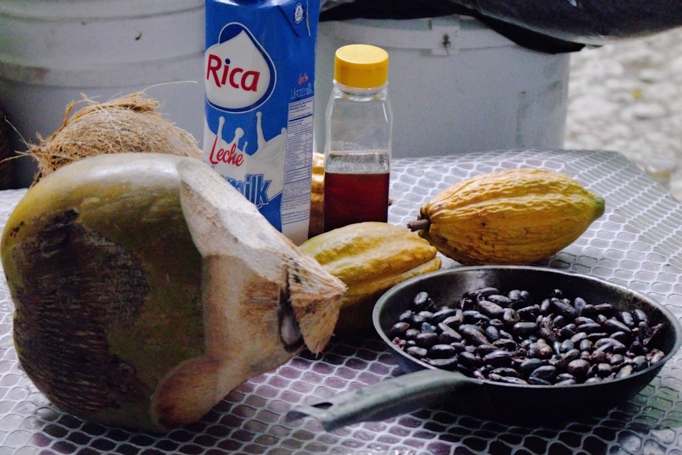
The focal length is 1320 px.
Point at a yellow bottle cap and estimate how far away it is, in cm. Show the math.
Position in the image: (361, 66)
Edges: (334, 64), (387, 68)
Apparent size = sqrt((387 - 334)**2 + (68 - 64)**2) = 53 px
Physical size ~ 4.3 cm
Depth = focal length * physical size / apparent size = 1320 * 4.3 / 53 = 107.1 cm
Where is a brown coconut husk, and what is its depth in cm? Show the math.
Position in the image: (112, 133)
Edges: (28, 149), (191, 134)
Apparent size = sqrt((191 - 28)**2 + (149 - 134)**2) = 164 px
Physical size ~ 13.9 cm
Depth = focal length * physical size / apparent size = 1320 * 13.9 / 164 = 111.9 cm
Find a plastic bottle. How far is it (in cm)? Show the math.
Position in the image: (358, 138)
Edges: (354, 222), (362, 44)
Apparent size = sqrt((362 - 354)**2 + (222 - 44)**2) = 178 px
Physical size ~ 14.8 cm
Depth = focal length * physical size / apparent size = 1320 * 14.8 / 178 = 109.8 cm
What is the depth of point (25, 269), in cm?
91.2
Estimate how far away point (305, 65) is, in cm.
105.4
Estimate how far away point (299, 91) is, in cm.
105.9
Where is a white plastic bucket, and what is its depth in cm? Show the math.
Position in the image: (454, 85)
Edges: (317, 54), (565, 110)
Apparent size = sqrt((565 - 317)**2 + (110 - 54)**2) = 254 px
Physical size ~ 29.5 cm
Depth = focal length * physical size / apparent size = 1320 * 29.5 / 254 = 153.3 cm
